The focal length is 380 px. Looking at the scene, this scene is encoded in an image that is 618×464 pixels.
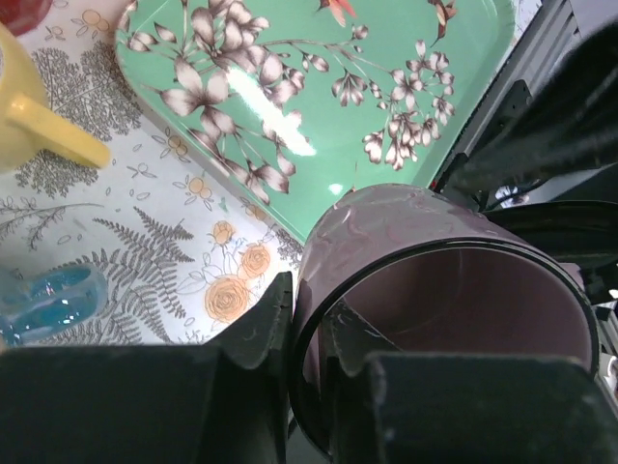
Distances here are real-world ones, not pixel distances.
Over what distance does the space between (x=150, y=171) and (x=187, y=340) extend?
0.137m

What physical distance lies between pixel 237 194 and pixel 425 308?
202mm

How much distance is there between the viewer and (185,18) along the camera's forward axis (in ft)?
0.938

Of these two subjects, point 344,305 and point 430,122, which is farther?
point 430,122

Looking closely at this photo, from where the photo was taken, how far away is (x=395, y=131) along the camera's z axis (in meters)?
0.411

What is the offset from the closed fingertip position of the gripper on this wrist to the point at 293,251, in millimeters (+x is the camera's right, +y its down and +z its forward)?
(-14, -4, 205)

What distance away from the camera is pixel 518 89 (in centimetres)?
52.7

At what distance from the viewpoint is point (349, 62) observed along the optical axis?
0.371 m

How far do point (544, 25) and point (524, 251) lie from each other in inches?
25.49

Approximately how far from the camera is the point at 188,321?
0.305m

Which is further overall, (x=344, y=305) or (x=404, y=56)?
(x=404, y=56)

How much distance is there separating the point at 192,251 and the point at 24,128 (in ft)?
0.483

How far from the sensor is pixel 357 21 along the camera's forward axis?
1.228 feet

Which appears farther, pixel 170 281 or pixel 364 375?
pixel 170 281

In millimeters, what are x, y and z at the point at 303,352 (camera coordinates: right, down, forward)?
(-2, 32, 102)

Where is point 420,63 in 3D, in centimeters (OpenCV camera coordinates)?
(12.6, -19.6, 42.6)

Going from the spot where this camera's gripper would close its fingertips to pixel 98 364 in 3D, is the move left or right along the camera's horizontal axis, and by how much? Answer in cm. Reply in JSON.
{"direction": "left", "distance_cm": 1.7}

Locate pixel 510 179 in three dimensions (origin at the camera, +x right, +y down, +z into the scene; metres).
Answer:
(0.078, -0.022, 0.146)

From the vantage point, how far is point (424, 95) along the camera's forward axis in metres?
0.434

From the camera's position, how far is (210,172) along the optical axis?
0.308 m

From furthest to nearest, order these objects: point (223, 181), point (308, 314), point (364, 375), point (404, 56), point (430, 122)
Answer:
point (430, 122) > point (404, 56) > point (223, 181) > point (308, 314) > point (364, 375)

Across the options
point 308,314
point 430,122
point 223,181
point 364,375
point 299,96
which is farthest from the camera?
point 430,122

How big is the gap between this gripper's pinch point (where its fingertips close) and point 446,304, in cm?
6.4

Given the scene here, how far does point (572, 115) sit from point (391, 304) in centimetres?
10.3

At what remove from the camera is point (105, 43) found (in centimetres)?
26.2

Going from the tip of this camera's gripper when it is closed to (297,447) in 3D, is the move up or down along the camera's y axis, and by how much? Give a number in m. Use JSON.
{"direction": "down", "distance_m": 0.189}

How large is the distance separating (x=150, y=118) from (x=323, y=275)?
23.6 centimetres
